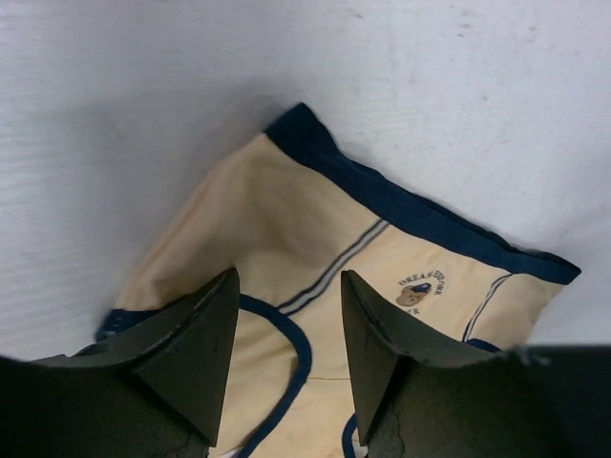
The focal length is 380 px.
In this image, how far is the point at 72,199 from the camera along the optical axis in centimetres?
11.3

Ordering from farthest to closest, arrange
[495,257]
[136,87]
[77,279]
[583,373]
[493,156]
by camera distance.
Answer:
1. [495,257]
2. [493,156]
3. [77,279]
4. [136,87]
5. [583,373]

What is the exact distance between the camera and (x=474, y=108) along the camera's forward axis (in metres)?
0.163

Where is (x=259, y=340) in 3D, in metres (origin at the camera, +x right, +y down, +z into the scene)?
(-0.022, 0.052, 0.183)

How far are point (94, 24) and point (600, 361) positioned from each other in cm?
11.7

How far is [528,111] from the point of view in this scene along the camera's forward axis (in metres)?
0.179

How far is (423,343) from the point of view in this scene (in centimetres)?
7.6

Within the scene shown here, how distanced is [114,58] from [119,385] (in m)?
0.085

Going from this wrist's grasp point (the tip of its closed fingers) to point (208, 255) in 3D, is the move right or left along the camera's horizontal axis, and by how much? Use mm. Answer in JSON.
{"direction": "left", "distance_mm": 30}

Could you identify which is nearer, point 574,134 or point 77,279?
point 77,279

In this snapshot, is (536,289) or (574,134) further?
(536,289)

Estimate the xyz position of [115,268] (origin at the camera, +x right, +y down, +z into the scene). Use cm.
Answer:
(-6.7, 1.3, 13.2)

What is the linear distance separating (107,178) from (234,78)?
1.95 inches

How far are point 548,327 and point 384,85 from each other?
0.342 meters

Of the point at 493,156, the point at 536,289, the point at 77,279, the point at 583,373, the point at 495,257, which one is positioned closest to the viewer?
the point at 583,373

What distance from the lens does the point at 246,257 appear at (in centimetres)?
14.9

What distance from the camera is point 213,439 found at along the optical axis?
10.9 centimetres

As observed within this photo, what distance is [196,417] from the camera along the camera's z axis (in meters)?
0.091

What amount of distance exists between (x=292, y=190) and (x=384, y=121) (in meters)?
0.046

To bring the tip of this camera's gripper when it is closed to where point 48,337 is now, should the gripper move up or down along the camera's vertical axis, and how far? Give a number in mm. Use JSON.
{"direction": "down", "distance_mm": 21}

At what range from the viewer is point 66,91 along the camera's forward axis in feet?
0.320

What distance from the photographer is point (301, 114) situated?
0.121 metres

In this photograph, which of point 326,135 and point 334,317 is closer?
point 326,135

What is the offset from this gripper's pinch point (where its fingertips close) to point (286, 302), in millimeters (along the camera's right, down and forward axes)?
(-3, 15, 26)

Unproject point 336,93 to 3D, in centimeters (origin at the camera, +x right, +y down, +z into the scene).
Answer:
(1.2, -4.9, 13.1)

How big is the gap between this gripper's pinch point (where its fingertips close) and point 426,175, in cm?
8.0

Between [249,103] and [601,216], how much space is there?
29.2 cm
